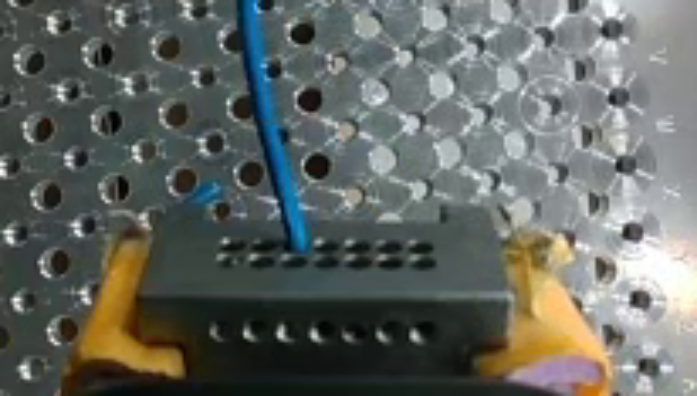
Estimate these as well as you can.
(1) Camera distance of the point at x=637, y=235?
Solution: 30.3 cm
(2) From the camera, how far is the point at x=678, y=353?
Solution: 30.2 cm
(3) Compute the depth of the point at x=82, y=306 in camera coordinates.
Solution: 29.7 cm
